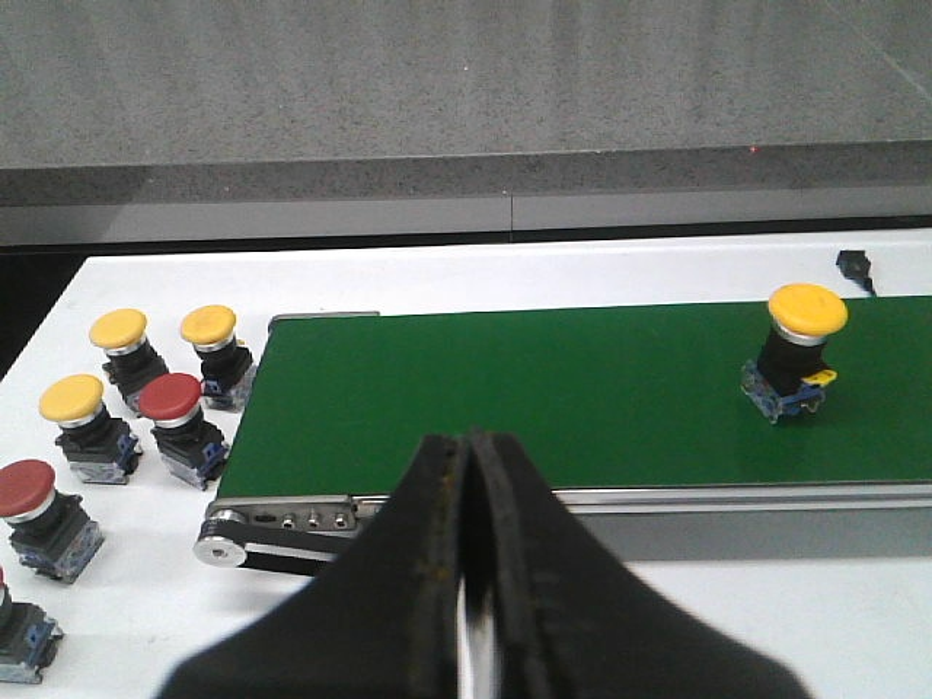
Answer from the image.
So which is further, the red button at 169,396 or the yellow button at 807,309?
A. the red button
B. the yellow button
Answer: A
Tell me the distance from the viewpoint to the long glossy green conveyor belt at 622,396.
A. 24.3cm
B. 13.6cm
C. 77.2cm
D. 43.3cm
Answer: D
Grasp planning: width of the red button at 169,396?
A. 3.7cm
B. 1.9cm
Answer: A
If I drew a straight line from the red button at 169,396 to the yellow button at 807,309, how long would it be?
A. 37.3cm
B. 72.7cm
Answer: A
